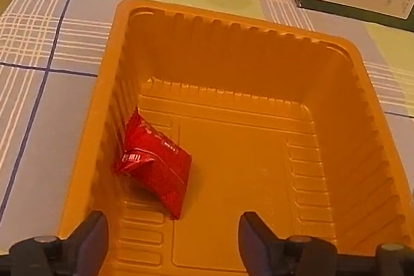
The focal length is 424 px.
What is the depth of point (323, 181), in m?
0.327
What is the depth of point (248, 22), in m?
0.351
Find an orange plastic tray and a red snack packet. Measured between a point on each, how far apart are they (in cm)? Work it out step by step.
Orange plastic tray: at (379, 122), depth ≈ 29.3 cm
Red snack packet: at (155, 165), depth ≈ 26.8 cm
Offset across the image ≈ 16.8 cm
Depth offset = 29.3 - 26.8 = 2.5 cm
Straight-line distance = √(offset across the image² + depth offset²) = √(16.8² + 2.5²) = 17.0 cm
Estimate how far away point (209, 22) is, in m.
0.347
